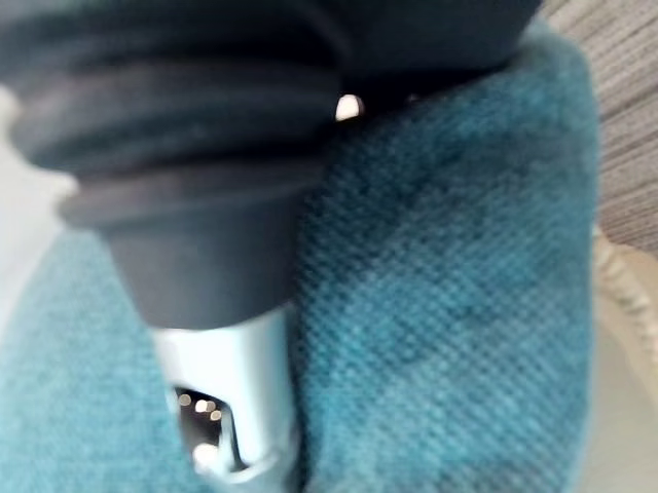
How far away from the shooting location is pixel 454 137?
0.230 feet

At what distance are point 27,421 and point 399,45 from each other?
160 millimetres

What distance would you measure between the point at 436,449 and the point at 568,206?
60 mm

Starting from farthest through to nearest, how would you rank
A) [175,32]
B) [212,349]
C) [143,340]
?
[143,340], [212,349], [175,32]

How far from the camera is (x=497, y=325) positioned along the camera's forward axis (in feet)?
0.213

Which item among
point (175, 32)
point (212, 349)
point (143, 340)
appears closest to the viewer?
point (175, 32)

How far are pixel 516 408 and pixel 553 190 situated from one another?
47mm

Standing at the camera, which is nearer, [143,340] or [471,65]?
[471,65]

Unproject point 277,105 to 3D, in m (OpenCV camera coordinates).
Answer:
(-0.007, -0.026, 0.052)

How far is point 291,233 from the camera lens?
6.5 centimetres

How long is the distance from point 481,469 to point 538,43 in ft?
0.317

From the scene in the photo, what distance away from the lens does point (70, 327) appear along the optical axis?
106 mm

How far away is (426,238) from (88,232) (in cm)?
11.7

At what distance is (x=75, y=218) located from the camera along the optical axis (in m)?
0.055

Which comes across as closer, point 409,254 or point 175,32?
point 175,32

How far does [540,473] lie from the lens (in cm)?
6.0

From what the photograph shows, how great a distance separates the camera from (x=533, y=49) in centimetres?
7.3

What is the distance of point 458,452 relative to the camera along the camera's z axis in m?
0.063

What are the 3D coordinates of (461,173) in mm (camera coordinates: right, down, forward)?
(32, -19, 70)

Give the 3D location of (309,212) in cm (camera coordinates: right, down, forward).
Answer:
(-0.3, -1.1, 7.2)

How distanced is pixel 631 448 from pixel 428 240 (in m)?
0.111

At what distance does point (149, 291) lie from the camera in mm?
63
